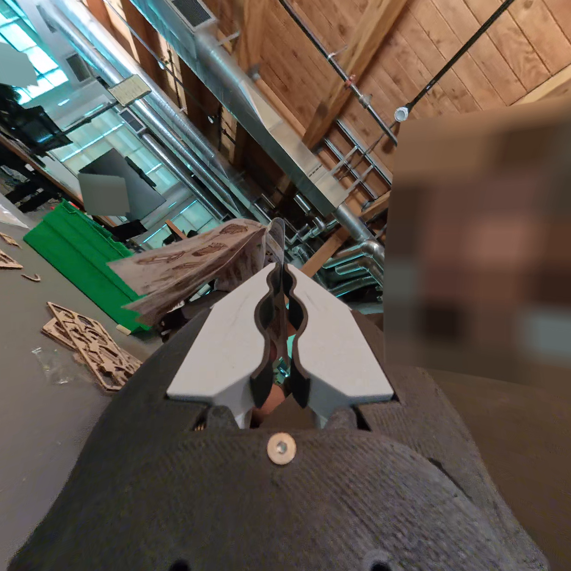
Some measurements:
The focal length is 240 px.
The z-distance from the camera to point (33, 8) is 4.45 meters.
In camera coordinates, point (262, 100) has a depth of 2.64 meters.
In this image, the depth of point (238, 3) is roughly 2.38 meters.
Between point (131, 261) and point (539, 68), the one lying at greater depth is point (539, 68).
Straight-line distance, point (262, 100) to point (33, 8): 5.71 meters.
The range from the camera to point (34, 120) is 2.24 meters.
